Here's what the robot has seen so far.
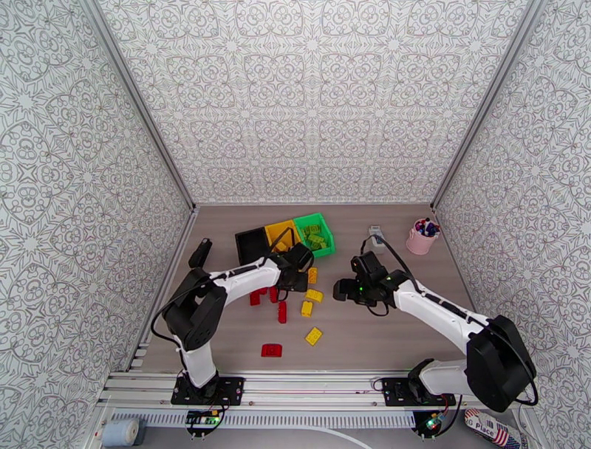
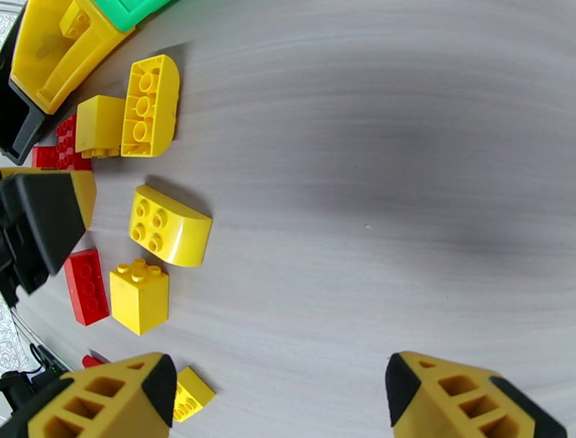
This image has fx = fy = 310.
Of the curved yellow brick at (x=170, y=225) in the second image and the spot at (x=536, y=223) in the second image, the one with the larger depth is the curved yellow brick at (x=170, y=225) in the second image.
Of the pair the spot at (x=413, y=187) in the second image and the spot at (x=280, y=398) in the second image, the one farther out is the spot at (x=280, y=398) in the second image.
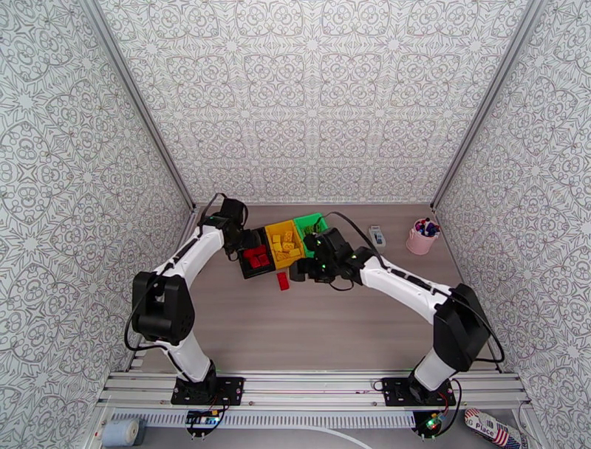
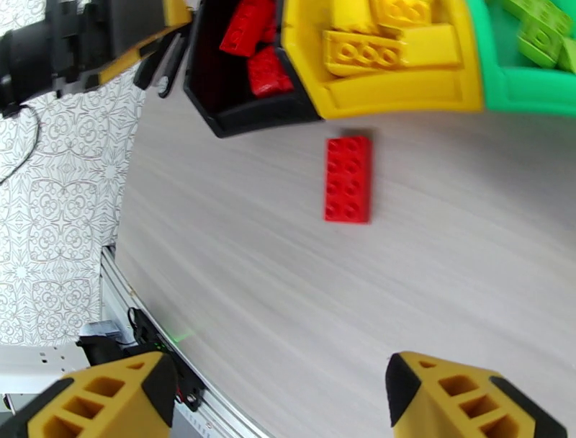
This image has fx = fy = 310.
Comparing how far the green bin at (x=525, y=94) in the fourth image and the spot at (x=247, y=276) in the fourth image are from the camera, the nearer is the green bin at (x=525, y=94) in the fourth image.
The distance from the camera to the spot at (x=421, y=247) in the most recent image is 20.3 cm.
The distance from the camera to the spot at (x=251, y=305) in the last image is 30.4 cm.
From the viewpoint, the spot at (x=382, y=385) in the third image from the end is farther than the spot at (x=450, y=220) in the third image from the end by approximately 2.4 cm.
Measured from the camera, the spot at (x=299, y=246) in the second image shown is 16.0 cm away.
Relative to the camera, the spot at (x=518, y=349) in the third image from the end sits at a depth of 11.9 cm.
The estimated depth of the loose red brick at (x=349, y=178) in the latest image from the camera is 21.7 cm.
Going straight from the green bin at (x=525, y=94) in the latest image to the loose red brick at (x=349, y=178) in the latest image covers 14.2 cm.
